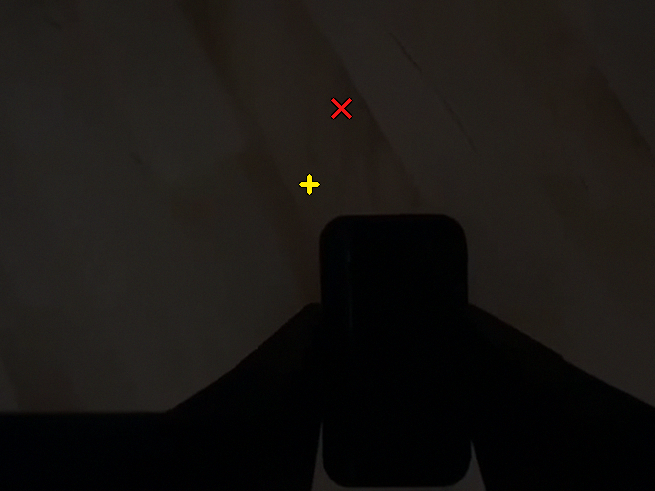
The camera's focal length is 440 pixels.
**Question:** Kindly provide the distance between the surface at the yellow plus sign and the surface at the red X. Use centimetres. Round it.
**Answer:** 4cm

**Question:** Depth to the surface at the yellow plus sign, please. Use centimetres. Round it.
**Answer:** 19cm

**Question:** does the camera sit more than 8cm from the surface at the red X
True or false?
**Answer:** true

